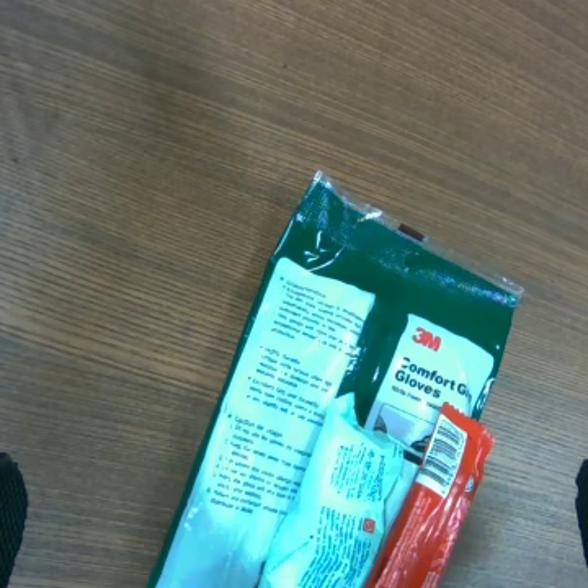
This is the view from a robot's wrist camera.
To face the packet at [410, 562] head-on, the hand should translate 1.8 inches right and 4.8 inches down.
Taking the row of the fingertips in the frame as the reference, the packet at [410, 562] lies below it.
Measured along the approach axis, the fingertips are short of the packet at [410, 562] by 3.0 inches.
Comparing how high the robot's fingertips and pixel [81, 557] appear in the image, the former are higher.
